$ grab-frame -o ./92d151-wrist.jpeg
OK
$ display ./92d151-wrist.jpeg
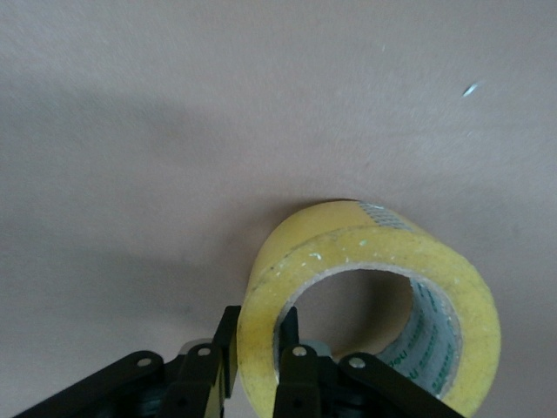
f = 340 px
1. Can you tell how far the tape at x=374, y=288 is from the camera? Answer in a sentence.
The camera is 18.3 centimeters from the tape at x=374, y=288.
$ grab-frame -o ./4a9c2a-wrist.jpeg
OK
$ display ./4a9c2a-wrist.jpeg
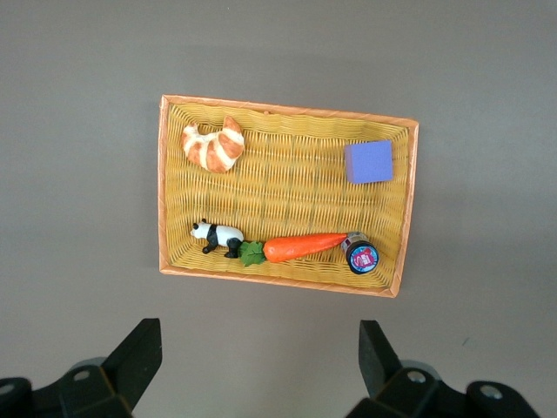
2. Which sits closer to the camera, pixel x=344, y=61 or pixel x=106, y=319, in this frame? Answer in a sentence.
Pixel x=344, y=61 is closer to the camera.
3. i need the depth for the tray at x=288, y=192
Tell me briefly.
58.6 centimeters from the camera.
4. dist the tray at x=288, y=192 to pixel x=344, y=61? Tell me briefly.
About 23.4 centimeters, straight-line.
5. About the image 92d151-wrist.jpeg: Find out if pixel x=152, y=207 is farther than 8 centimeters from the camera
Yep
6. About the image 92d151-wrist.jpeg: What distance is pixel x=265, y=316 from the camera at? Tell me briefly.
13.1 centimeters, roughly.
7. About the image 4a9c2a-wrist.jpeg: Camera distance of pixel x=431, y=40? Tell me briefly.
Approximately 54.4 centimeters.
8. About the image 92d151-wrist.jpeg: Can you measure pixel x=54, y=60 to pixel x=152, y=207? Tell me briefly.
Straight line: 7.3 centimeters.
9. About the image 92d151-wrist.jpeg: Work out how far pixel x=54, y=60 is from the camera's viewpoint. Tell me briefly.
14.2 centimeters, roughly.
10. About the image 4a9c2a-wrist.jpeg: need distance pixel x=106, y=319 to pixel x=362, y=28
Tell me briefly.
Best guess: 69.0 centimeters.
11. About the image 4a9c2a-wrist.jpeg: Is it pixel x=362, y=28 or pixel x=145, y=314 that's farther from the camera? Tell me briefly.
Farther: pixel x=145, y=314
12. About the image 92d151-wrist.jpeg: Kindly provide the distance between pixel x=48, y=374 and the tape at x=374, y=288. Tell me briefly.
About 17.8 centimeters, straight-line.
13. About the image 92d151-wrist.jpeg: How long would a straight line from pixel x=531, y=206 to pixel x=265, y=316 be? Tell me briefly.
Estimated: 15.7 centimeters.
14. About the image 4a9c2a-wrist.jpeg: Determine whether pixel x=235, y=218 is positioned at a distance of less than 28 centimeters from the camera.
Nope
